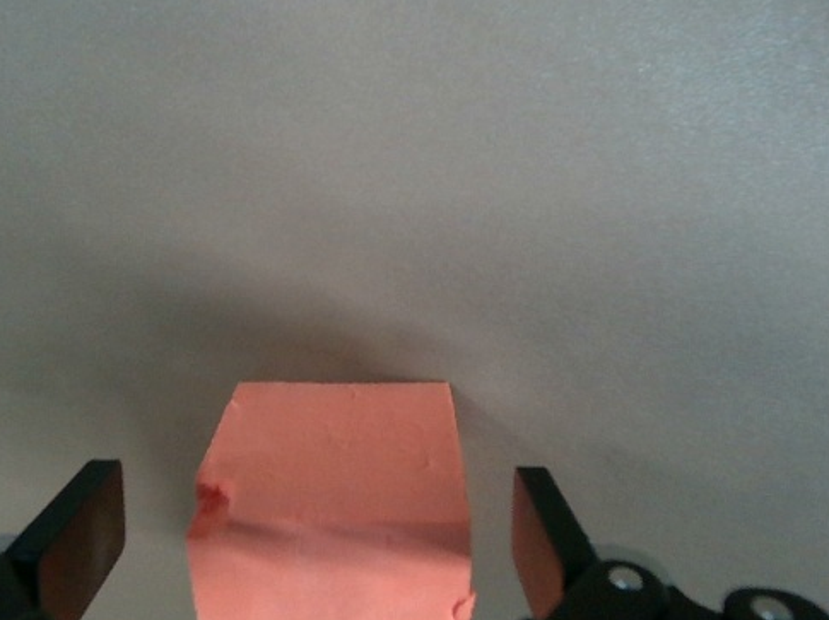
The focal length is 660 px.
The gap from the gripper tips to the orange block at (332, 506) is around 26 mm.
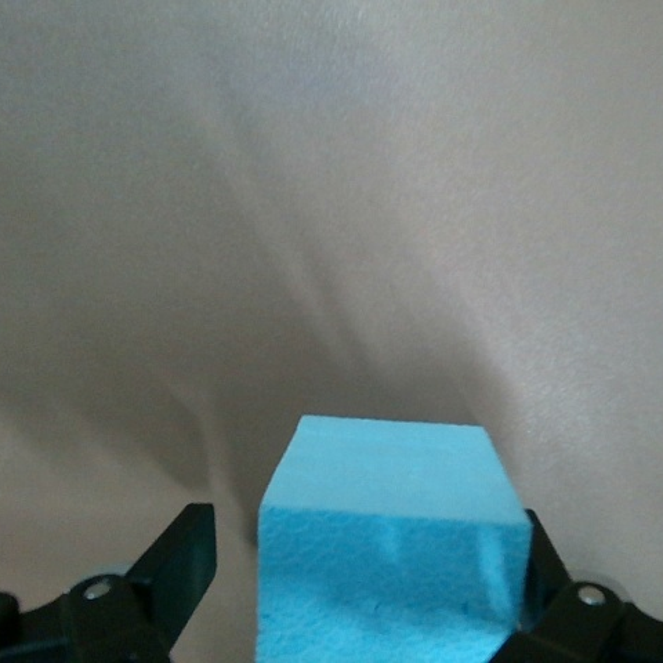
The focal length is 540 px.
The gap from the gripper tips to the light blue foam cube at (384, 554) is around 58 mm.
